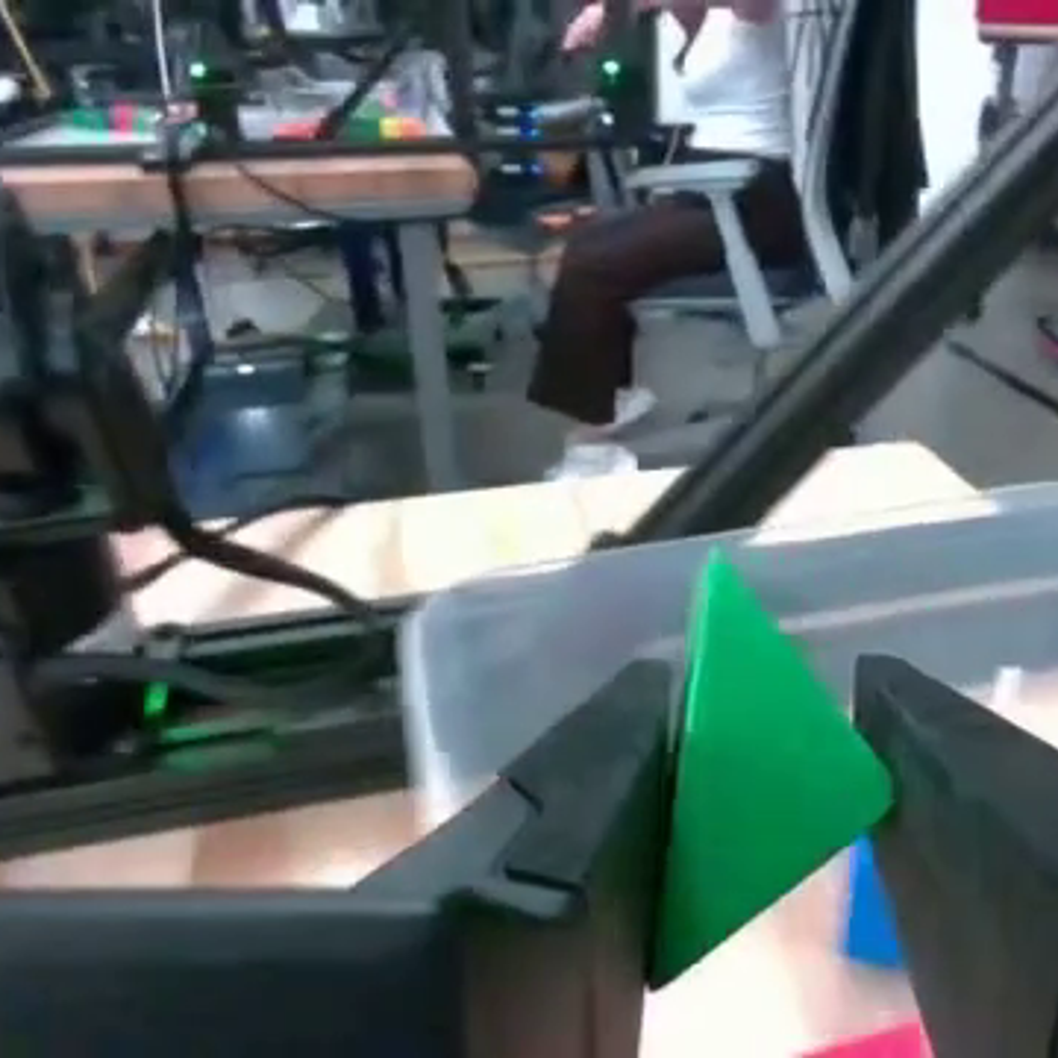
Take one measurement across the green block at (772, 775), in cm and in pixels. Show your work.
True size ~ 2.0 cm
Edge pixels: (676, 765), (889, 789)
Size in the image = sqrt((889 - 676)**2 + (789 - 765)**2) = 214 px
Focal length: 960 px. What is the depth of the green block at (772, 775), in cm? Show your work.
Distance = focal length * true size / size in the image = 960 * 2.0 / 214 = 9.0 cm
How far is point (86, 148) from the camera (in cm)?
130.9
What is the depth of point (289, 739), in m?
0.266
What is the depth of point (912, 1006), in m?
0.215
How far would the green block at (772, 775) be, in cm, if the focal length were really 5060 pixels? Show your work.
Distance = focal length * true size / size in the image = 5060 * 2.0 / 214 = 47.3 cm
